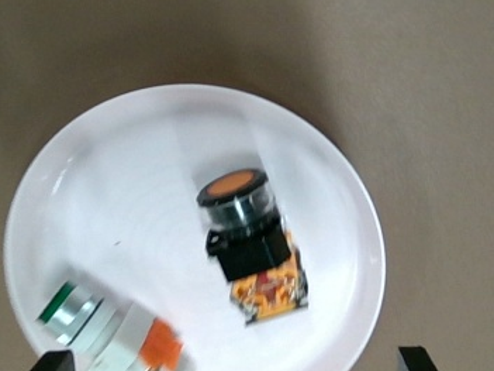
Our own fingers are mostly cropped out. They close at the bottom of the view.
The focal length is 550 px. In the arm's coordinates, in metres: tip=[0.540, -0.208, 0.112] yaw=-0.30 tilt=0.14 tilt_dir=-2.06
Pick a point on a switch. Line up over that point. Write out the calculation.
Switch: pixel (248, 239)
Spot straight below the gripper: (251, 242)
Error right in the picture ≈ -0.002 m
Error up in the picture ≈ 0.002 m
Picture right, in the arm's axes = (cos(yaw), sin(yaw)) = (cos(-0.30), sin(-0.30)) = (0.955, -0.296)
Picture up, in the arm's axes = (-sin(yaw), cos(yaw)) = (0.296, 0.955)
Move = error right · picture right + error up · picture up = -0.002 · (0.955, -0.296) + 0.002 · (0.296, 0.955) = (-0.001, 0.003) m
Goal = tip + move = (0.540, -0.208) + (-0.001, 0.003) = (0.539, -0.205) m
Length of the move = √((-0.001)² + 0.003²) = 0.003 m
Lined up before the move (within 0.02 m)? 0.003 < 0.02, so yes
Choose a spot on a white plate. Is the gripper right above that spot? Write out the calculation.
White plate: pixel (73, 188)
Spot straight below the gripper: (251, 242)
Error right in the picture ≈ -0.088 m
Error up in the picture ≈ 0.020 m
Picture right, in the arm's axes = (cos(yaw), sin(yaw)) = (cos(-0.30), sin(-0.30)) = (0.955, -0.296)
Picture up, in the arm's axes = (-sin(yaw), cos(yaw)) = (0.296, 0.955)
Move = error right · picture right + error up · picture up = -0.088 · (0.955, -0.296) + 0.020 · (0.296, 0.955) = (-0.078, 0.045) m
Goal = tip + move = (0.540, -0.208) + (-0.078, 0.045) = (0.462, -0.163) m
Length of the move = √((-0.078)² + 0.045²) = 0.090 m
Lined up (within 0.02 m)? 0.090 ≥ 0.02, so no
